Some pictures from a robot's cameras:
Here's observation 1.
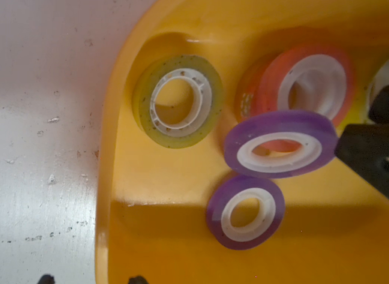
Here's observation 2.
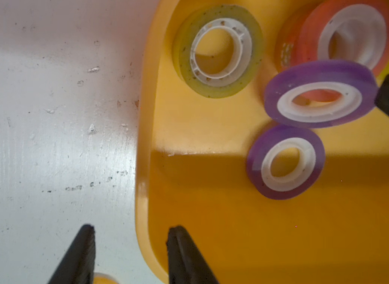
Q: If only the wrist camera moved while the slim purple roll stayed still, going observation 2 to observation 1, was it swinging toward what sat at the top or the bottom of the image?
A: The top
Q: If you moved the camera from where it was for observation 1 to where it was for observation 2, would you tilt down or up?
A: Down
